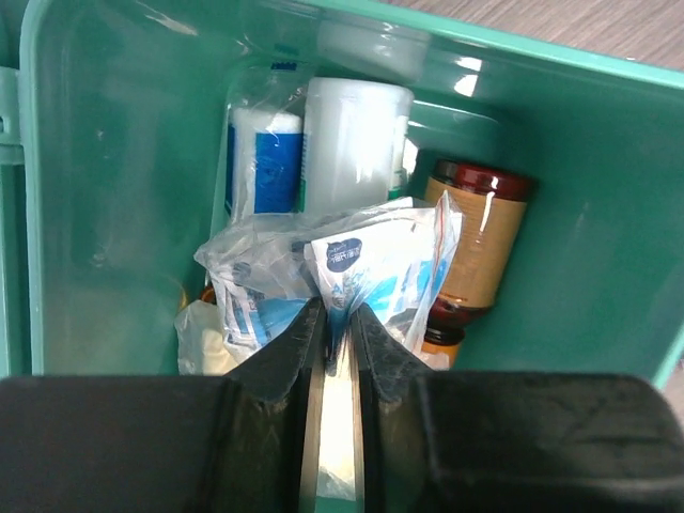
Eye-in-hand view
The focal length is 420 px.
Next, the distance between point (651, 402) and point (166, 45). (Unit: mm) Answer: 137 millimeters
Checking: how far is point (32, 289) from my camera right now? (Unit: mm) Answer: 97 millimeters
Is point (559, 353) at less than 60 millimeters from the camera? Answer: no
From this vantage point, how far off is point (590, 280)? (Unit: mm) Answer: 134 millimeters
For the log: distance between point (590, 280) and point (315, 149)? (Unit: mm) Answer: 109 millimeters
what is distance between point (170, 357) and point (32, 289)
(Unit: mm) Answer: 113 millimeters
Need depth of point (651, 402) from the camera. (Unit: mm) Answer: 33 millimeters
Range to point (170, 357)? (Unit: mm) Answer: 202 millimeters
